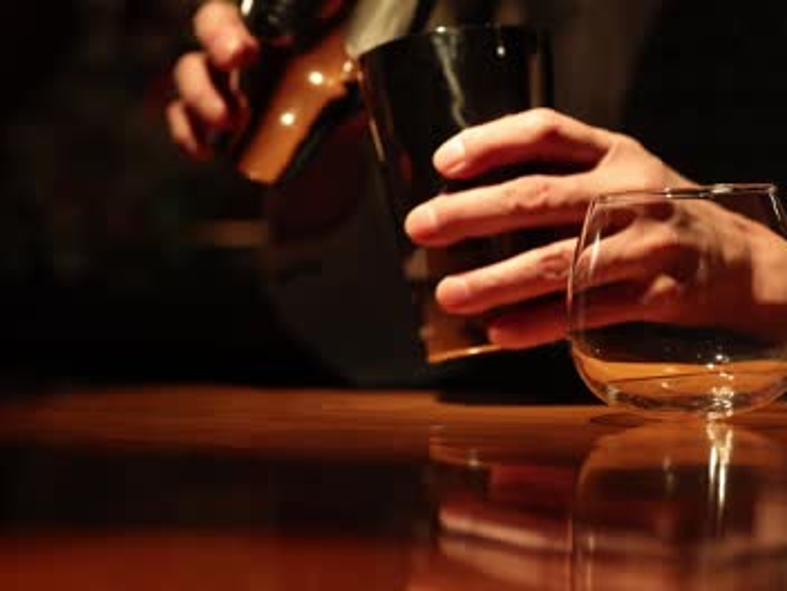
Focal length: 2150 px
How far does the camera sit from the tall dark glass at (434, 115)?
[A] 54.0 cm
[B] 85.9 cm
B
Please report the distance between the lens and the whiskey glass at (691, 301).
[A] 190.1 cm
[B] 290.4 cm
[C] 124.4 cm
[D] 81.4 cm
D
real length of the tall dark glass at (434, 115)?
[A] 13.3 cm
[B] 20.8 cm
A
